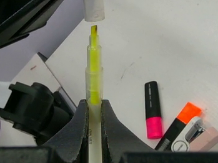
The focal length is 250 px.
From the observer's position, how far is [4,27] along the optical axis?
0.14 m

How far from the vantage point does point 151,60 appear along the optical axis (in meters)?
0.49

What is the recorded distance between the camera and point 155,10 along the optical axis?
1.790ft

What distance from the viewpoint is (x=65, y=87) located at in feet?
1.95

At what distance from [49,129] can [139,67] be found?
0.21 meters

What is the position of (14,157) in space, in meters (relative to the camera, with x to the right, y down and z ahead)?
(-0.013, 0.011, 0.034)

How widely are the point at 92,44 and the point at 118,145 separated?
0.210ft

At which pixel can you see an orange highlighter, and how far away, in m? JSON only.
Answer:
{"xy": [179, 123], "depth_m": 0.381}

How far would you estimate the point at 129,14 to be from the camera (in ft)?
1.93

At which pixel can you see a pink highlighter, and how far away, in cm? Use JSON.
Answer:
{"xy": [153, 118], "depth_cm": 40.9}

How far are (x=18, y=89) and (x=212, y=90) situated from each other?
1.050 ft

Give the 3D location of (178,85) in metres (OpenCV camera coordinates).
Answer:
(0.120, 0.007, 0.429)

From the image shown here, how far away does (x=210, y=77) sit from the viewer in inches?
15.91

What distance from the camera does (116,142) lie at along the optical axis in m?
0.09

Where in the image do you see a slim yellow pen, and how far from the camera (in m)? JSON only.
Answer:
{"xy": [93, 65], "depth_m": 0.133}

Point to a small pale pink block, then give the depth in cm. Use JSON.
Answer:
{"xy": [200, 137], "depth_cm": 34.7}

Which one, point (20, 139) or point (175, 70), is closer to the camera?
point (175, 70)

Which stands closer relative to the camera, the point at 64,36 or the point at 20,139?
the point at 20,139

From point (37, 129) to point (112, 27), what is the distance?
309 mm

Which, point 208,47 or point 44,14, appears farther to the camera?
point 208,47

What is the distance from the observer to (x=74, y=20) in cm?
73.0
